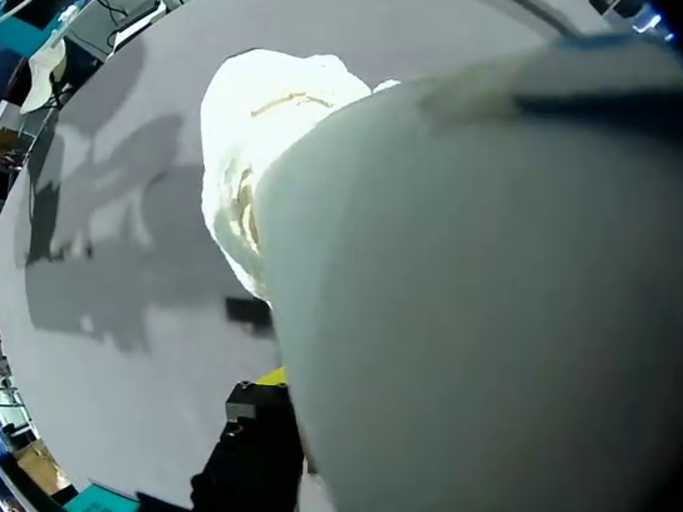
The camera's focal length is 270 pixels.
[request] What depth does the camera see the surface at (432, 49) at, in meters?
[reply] 0.163 m
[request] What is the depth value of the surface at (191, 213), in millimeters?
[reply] 168 mm
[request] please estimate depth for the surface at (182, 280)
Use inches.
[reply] 6.6 in
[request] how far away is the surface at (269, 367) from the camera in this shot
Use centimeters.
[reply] 16.7 cm
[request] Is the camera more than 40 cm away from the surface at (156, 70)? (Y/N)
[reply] N
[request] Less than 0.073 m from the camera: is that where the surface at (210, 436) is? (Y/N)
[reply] N
